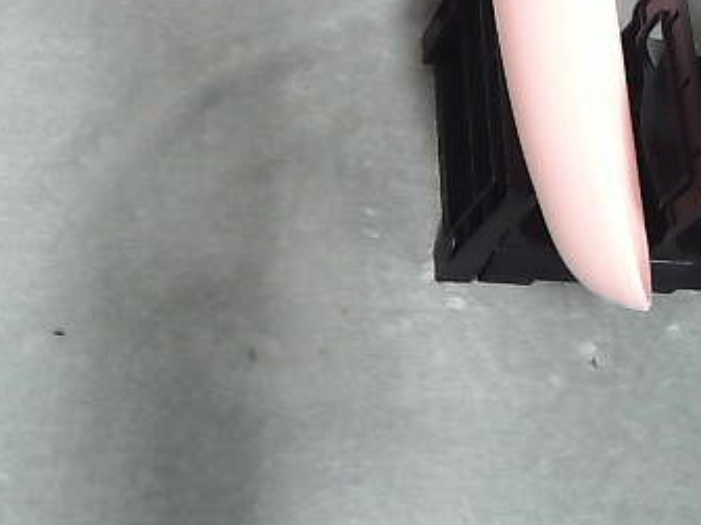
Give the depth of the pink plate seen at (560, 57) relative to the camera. That's 28.1 cm.
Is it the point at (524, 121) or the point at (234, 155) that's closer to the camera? The point at (524, 121) sits closer.
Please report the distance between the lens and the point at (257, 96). 41.2 cm from the camera.
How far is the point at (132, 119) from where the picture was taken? Its depth is about 39.5 cm.
